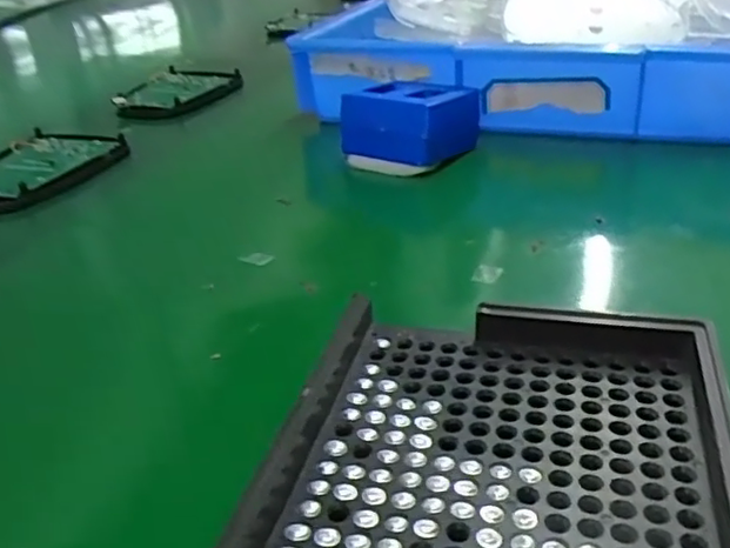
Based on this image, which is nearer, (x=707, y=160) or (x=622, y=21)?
(x=707, y=160)

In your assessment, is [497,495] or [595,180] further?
[595,180]

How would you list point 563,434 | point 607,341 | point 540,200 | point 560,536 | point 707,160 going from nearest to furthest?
1. point 560,536
2. point 563,434
3. point 607,341
4. point 707,160
5. point 540,200

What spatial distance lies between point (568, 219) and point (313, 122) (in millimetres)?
154

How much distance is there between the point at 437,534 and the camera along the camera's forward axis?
0.139m

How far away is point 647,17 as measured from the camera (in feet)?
1.369

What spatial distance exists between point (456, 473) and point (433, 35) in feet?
1.159

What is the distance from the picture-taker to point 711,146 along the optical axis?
1.161ft

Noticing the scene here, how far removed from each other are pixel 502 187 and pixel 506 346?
0.735ft

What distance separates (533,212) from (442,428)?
0.844 feet

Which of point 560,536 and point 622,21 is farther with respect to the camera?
point 622,21

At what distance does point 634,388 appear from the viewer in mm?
172

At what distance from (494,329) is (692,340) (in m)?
0.047

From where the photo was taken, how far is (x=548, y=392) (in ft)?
0.568

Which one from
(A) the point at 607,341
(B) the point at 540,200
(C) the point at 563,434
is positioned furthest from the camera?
(B) the point at 540,200

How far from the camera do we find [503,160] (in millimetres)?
393

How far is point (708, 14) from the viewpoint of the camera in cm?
40.1

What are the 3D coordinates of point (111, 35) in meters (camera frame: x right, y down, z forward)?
(-0.377, -0.354, 1.089)

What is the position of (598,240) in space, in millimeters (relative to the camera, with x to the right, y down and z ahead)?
(126, -18, 394)

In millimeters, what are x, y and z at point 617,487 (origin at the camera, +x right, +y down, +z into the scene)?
(50, 43, 146)

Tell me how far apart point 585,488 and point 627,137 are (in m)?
0.259

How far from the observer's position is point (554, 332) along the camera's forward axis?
0.186 m

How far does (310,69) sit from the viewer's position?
0.402m
